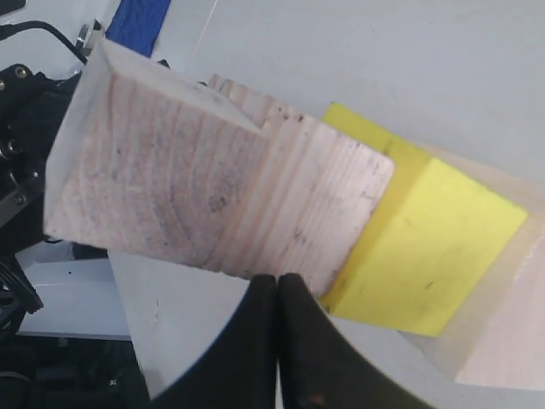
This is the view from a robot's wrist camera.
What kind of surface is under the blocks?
A plain, pale, smooth surface
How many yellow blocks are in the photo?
There is one yellow block.
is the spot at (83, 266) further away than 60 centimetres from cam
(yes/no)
Yes.
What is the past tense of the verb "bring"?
The past tense of "bring" is "brought".
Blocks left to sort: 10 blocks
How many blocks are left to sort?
There are 10 blocks left to sort.
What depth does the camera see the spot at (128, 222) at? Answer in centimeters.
9.4 centimetres.
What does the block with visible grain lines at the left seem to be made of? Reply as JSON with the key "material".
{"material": "wood"}
